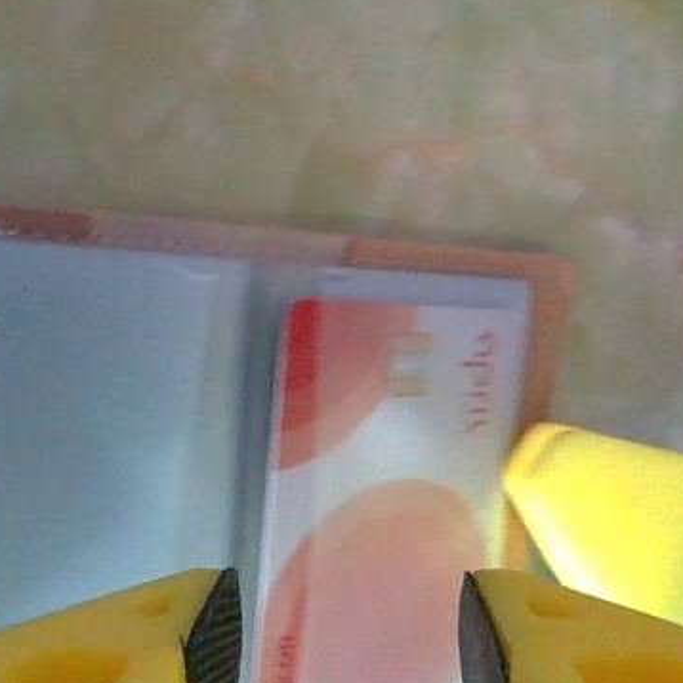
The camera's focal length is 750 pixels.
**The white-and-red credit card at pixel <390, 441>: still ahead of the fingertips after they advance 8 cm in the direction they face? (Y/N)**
N

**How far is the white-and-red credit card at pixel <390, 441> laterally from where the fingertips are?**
0.7 cm to the right

